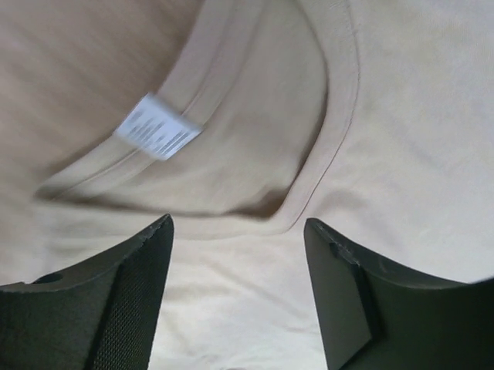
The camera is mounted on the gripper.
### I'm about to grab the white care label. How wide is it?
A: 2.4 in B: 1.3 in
B

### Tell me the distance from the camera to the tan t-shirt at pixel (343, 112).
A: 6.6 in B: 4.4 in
A

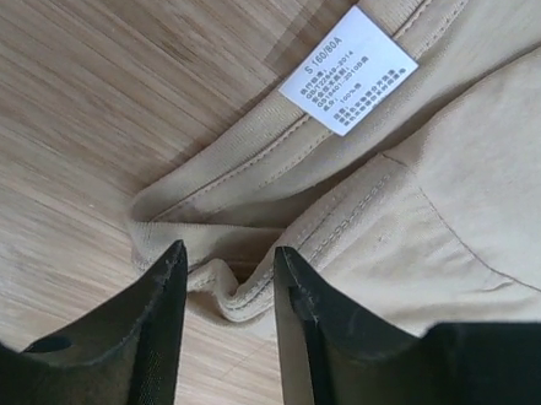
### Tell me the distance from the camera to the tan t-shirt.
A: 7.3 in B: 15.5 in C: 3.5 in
A

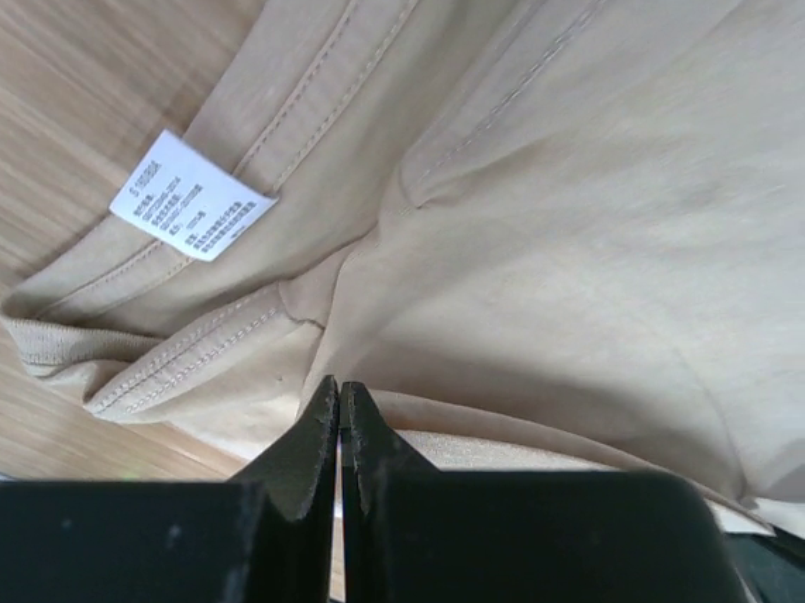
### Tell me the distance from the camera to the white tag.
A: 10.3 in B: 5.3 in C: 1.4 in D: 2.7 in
B

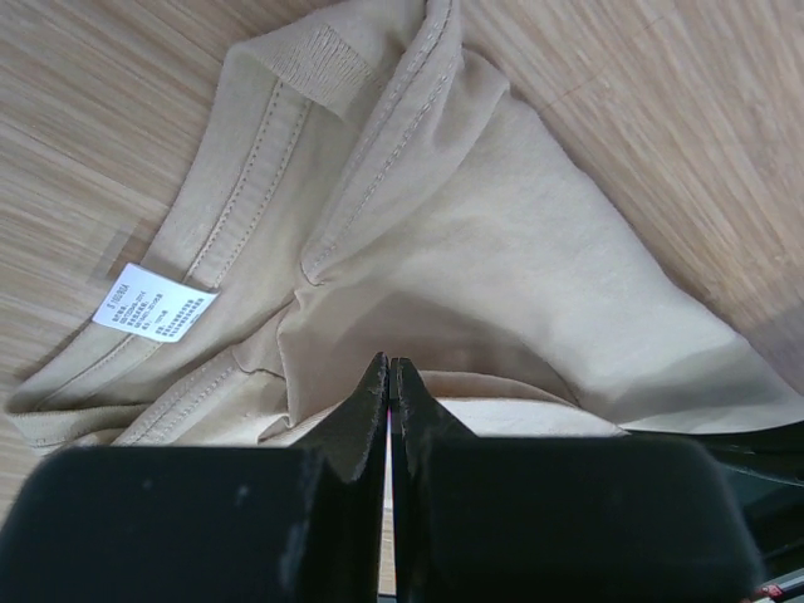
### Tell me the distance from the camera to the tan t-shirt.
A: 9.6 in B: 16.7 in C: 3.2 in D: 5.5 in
D

